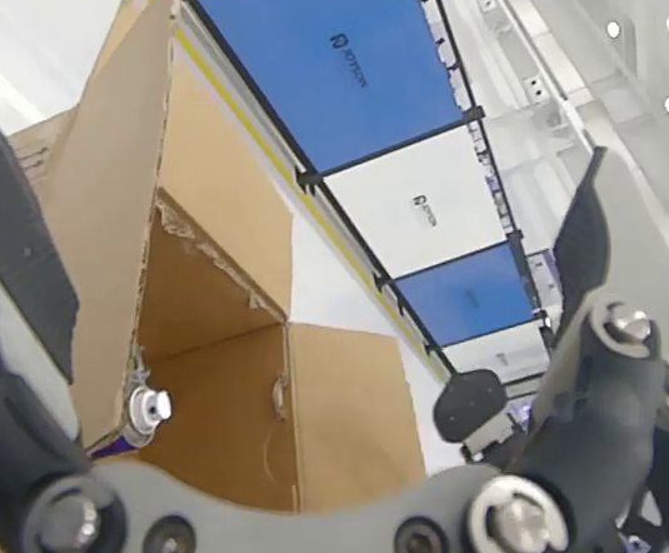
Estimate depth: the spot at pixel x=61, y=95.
That's 164.6 centimetres.
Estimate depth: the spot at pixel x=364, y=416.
That's 60.9 centimetres.
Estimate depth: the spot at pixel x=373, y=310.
That's 444.9 centimetres.
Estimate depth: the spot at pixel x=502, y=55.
That's 891.0 centimetres.
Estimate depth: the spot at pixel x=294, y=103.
That's 312.5 centimetres.
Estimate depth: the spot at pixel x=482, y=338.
That's 594.1 centimetres.
